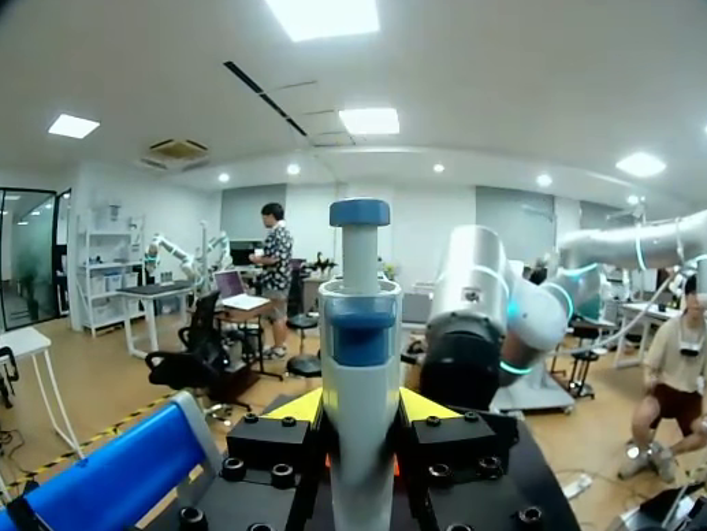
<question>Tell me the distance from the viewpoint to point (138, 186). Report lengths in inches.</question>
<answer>149.5</answer>
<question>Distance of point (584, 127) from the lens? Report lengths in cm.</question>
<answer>207.8</answer>
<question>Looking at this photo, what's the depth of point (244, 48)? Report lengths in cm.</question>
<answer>153.6</answer>
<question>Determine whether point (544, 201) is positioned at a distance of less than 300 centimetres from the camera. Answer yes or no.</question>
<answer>No.</answer>
